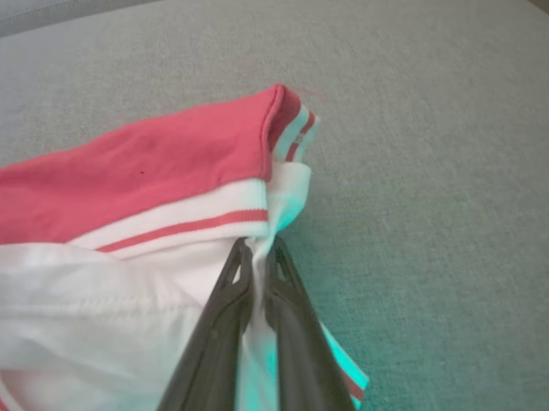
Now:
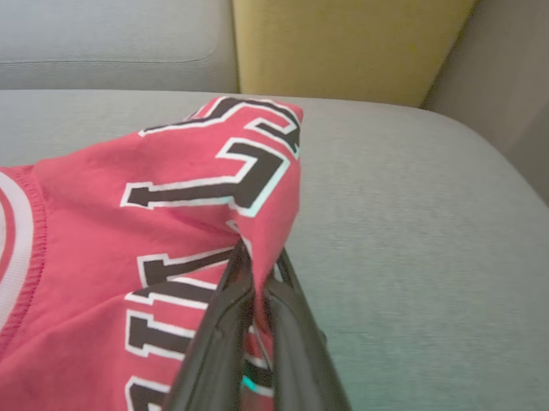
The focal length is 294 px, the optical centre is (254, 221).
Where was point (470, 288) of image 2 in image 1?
[491, 91]
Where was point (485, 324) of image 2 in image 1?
[508, 117]
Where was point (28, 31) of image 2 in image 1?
out of view
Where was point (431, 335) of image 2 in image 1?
[453, 131]
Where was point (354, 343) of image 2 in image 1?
[377, 146]
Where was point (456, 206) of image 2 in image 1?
[470, 30]
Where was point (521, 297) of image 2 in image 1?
[545, 94]
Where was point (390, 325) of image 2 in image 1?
[411, 128]
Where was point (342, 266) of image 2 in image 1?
[357, 90]
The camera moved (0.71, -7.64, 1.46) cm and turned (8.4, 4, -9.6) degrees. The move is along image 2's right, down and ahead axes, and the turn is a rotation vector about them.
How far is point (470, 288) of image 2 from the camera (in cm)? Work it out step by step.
Match in image 1: (491, 91)
Lens distortion: too large to triangulate
Depth by eye ≈ 19.6 cm
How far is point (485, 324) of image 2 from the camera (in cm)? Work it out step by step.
Match in image 1: (508, 117)
Lens distortion: too large to triangulate
Depth by eye ≈ 18.1 cm
